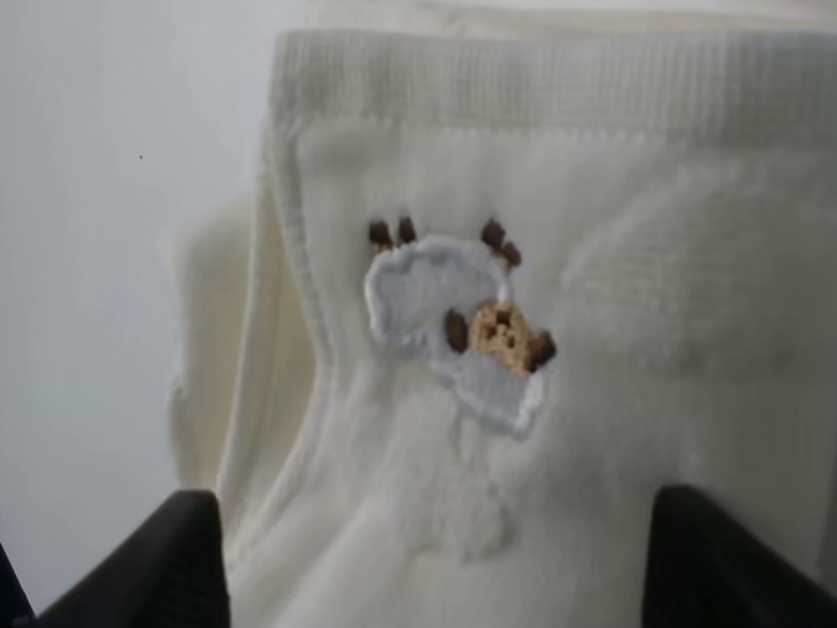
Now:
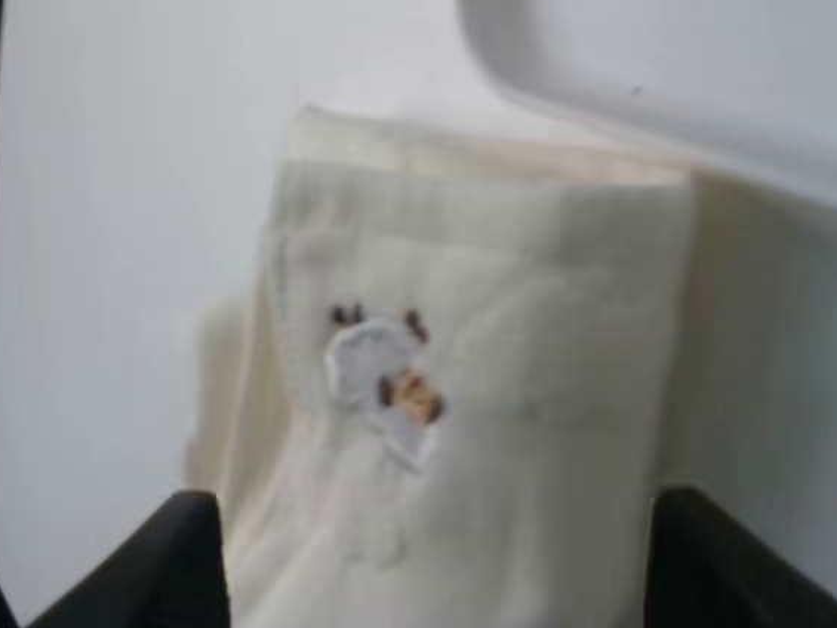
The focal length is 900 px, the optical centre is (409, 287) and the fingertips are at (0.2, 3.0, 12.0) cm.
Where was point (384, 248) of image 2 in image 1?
[440, 140]
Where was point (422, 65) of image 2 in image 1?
out of view
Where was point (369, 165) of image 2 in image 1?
[409, 33]
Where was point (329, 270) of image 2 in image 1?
[361, 174]
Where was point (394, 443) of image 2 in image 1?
[474, 398]
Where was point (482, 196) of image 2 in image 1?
[595, 58]
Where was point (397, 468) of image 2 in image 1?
[482, 430]
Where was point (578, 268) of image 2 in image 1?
[761, 155]
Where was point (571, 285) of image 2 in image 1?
[750, 179]
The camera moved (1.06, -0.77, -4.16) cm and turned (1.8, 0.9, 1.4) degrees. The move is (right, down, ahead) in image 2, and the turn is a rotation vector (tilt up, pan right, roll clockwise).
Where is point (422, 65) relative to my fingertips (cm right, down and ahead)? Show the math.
In image 1: out of view, so can't triangulate
Depth by eye ≈ 21.8 cm
Right of the camera = (x - centre x) · depth / focal length = (422 - 409) · 21.8 / 900 = 0.3 cm
Down from the camera = (y - centre y) · depth / focal length = (65 - 287) · 21.8 / 900 = -5.4 cm
From the fingertips = (right, down, depth) - fingertips = (0.3, -5.4, 21.8) - (0.2, 3.0, 12.0) = (0.1, -8.4, 9.8) cm
Between the fingers? no
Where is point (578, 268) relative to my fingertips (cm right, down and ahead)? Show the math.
In image 1: (761, 155)
Lens distortion: small
Corrected for the turn = (761, 155) rotated by (-1.8, -0.9, -1.4) degrees = (740, 176)
Disparity in x = 740 - 578 = 162 px
Pixels from centre = 740 - 409 = 331 px
Depth = (focal length · move right - pixels from centre · move ahead) / disparity = (900 · 1.06 - 331 · (-4.16)) / 162 = (954 - (-1376.96)) / 162 = 2330.96 / 162 = 14.4 cm
Right of the camera = (x - centre x) · depth / focal length = (578 - 409) · 14.4 / 900 = 2.7 cm
Down from the camera = (y - centre y) · depth / focal length = (268 - 287) · 14.4 / 900 = -0.3 cm
From the fingertips = (right, down, depth) - fingertips = (2.7, -0.3, 14.4) - (0.2, 3.0, 12.0) = (2.5, -3.3, 2.4) cm
Between the fingers? no
